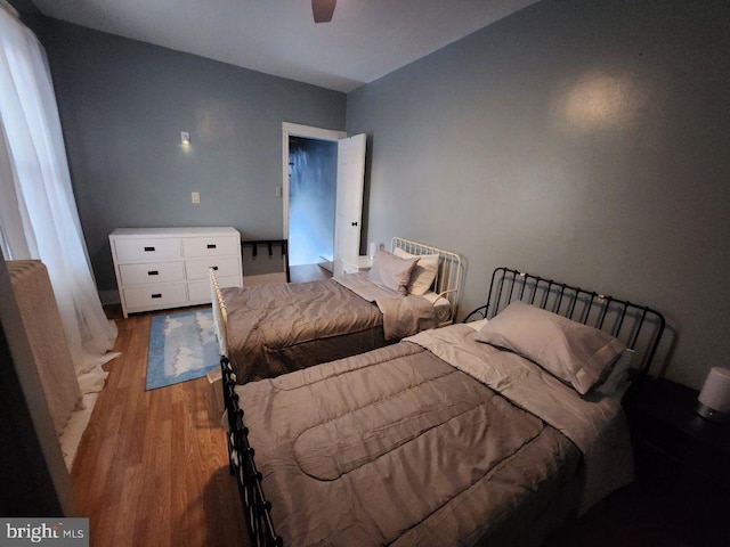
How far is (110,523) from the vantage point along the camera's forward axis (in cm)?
127

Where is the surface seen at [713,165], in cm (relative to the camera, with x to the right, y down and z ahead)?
(164, -51, 137)

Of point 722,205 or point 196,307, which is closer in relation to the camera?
point 722,205

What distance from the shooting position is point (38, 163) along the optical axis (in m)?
2.02

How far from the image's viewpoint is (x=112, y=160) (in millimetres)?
3002

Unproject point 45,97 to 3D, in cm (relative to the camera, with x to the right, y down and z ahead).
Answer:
(-246, -136, 223)

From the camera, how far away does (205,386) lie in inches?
83.7

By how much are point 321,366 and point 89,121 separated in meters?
3.43

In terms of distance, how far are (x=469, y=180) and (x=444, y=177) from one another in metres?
0.29

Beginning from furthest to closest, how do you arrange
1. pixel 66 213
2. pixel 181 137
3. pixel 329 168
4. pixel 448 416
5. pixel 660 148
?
pixel 329 168
pixel 181 137
pixel 66 213
pixel 660 148
pixel 448 416

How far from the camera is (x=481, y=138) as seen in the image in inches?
93.3

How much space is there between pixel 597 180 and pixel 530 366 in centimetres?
119

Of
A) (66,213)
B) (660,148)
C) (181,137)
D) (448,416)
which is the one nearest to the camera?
(448,416)

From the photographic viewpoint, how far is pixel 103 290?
3.23 m

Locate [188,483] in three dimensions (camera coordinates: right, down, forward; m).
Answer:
(-0.89, 1.06, 1.46)

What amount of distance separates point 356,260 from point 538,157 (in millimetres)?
2165

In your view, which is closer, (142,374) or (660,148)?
(660,148)

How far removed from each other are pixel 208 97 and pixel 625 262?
412 cm

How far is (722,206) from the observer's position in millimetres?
1356

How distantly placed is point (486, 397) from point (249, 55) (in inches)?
146

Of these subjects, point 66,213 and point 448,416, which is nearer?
point 448,416

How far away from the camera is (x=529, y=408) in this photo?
1.30 meters

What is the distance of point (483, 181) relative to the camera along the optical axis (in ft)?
7.86
